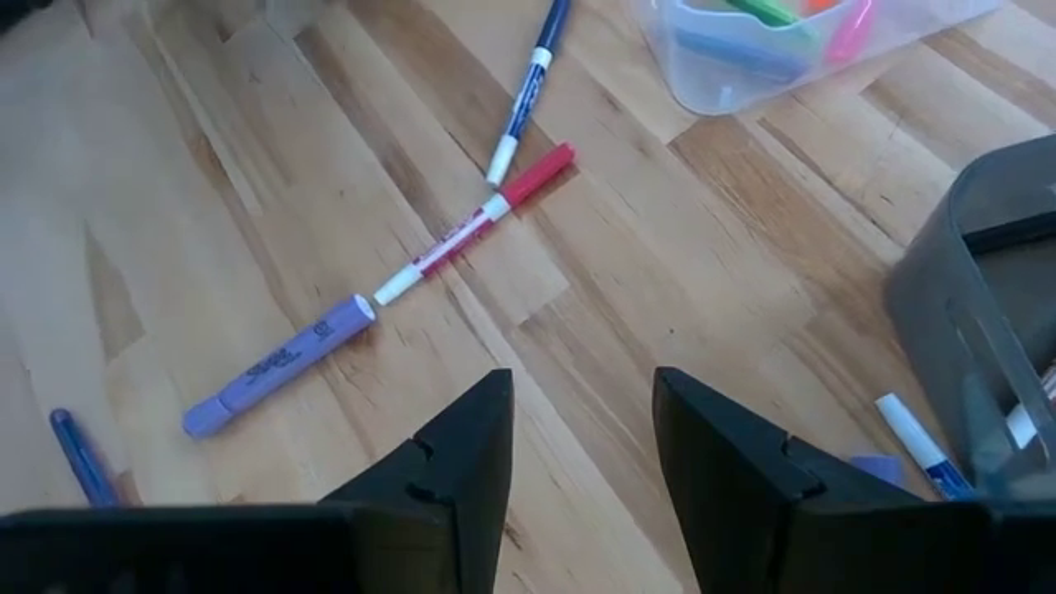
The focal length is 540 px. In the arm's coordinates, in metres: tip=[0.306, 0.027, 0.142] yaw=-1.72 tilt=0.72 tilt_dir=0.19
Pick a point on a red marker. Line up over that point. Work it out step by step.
Red marker: pixel (518, 190)
Where the gripper would land: (651, 435)
Gap right in the picture ≈ -0.063 m
Gap up in the picture ≈ 0.131 m
Picture right, in the arm's axes = (cos(yaw), sin(yaw)) = (cos(-1.72), sin(-1.72)) = (-0.149, -0.989)
Picture up, in the arm's axes = (-sin(yaw), cos(yaw)) = (0.989, -0.149)
Move = gap right × picture right + gap up × picture up = -0.063 × (-0.149, -0.989) + 0.131 × (0.989, -0.149) = (0.139, 0.043) m
Target = tip + move = (0.306, 0.027) + (0.139, 0.043) = (0.445, 0.070) m
Distance to move = √(0.139² + 0.043²) = 0.145 m
Lined up before the move (within 0.02 m)? 0.145 ≥ 0.02, so no
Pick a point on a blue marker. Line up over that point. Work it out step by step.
Blue marker: pixel (507, 155)
Where the gripper would land: (651, 435)
Gap right in the picture ≈ -0.070 m
Gap up in the picture ≈ 0.153 m
Picture right, in the arm's axes = (cos(yaw), sin(yaw)) = (cos(-1.72), sin(-1.72)) = (-0.149, -0.989)
Picture up, in the arm's axes = (-sin(yaw), cos(yaw)) = (0.989, -0.149)
Move = gap right × picture right + gap up × picture up = -0.070 × (-0.149, -0.989) + 0.153 × (0.989, -0.149) = (0.162, 0.046) m
Target = tip + move = (0.306, 0.027) + (0.162, 0.046) = (0.468, 0.073) m
Distance to move = √(0.162² + 0.046²) = 0.168 m
Lined up before the move (within 0.02 m)? 0.168 ≥ 0.02, so no
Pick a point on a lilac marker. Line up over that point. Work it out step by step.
Lilac marker: pixel (347, 320)
Where the gripper would land: (651, 435)
Gap right in the picture ≈ -0.155 m
Gap up in the picture ≈ 0.060 m
Picture right, in the arm's axes = (cos(yaw), sin(yaw)) = (cos(-1.72), sin(-1.72)) = (-0.149, -0.989)
Picture up, in the arm's axes = (-sin(yaw), cos(yaw)) = (0.989, -0.149)
Move = gap right × picture right + gap up × picture up = -0.155 × (-0.149, -0.989) + 0.060 × (0.989, -0.149) = (0.082, 0.144) m
Target = tip + move = (0.306, 0.027) + (0.082, 0.144) = (0.388, 0.171) m
Distance to move = √(0.082² + 0.144²) = 0.166 m
Lined up before the move (within 0.02 m)? 0.166 ≥ 0.02, so no
